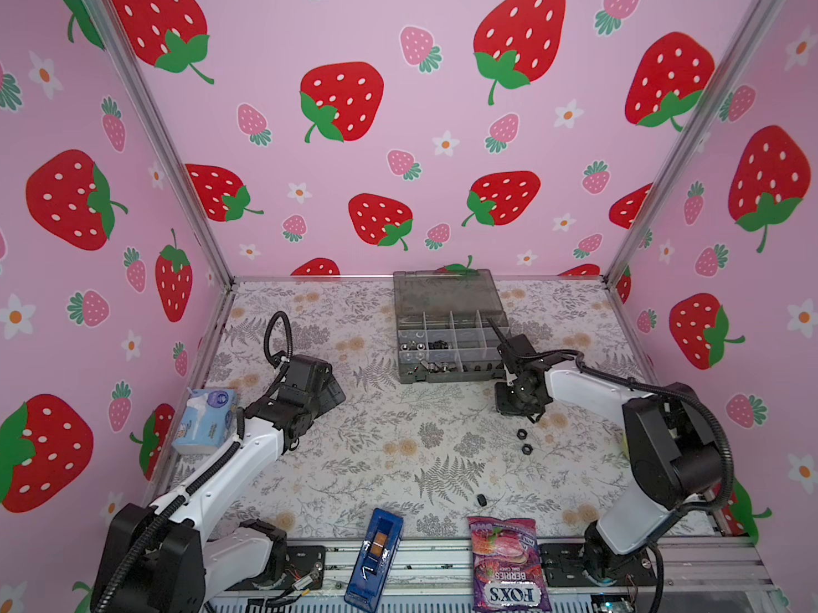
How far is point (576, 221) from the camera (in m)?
1.127
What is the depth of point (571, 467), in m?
0.881
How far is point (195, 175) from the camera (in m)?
1.002
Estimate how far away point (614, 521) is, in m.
0.626
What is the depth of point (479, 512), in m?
0.821
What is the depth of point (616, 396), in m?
0.542
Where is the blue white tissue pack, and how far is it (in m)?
(203, 423), 0.867 m
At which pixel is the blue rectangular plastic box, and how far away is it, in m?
(380, 543), 0.714 m
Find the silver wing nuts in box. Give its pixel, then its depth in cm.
(433, 368), 102.0 cm
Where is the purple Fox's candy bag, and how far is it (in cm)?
(505, 564), 73.5 cm
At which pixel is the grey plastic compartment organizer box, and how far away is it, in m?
(449, 323), 1.123 m
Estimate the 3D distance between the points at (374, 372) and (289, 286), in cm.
40.2
